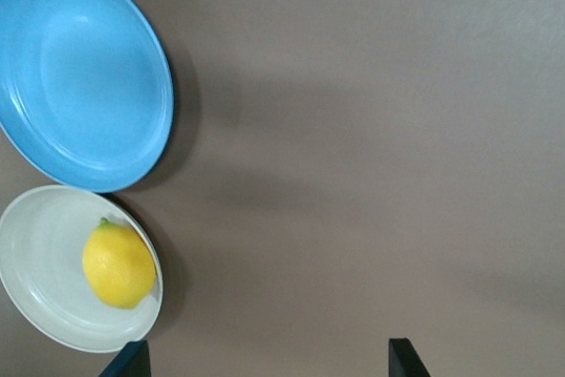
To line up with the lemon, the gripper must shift left.
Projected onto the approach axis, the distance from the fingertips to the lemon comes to 21.8 centimetres.
